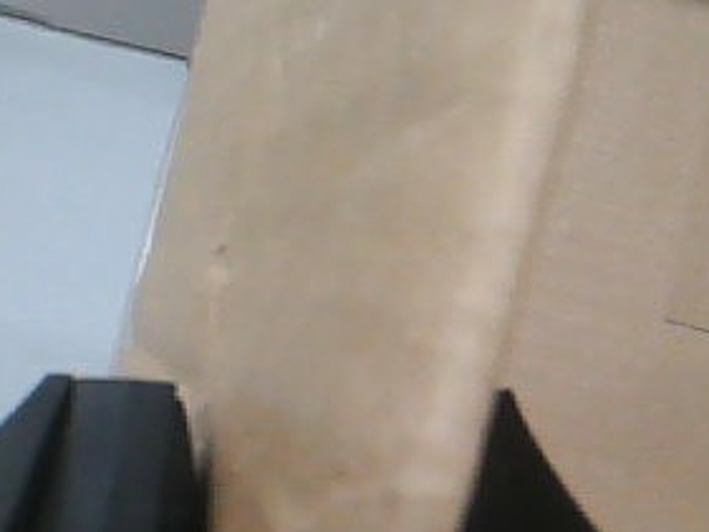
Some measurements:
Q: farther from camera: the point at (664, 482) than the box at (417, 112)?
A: Yes.
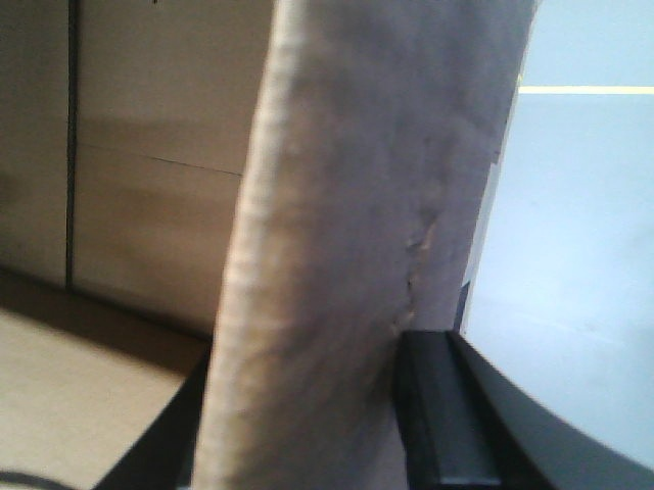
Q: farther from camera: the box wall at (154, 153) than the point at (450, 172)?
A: Yes.
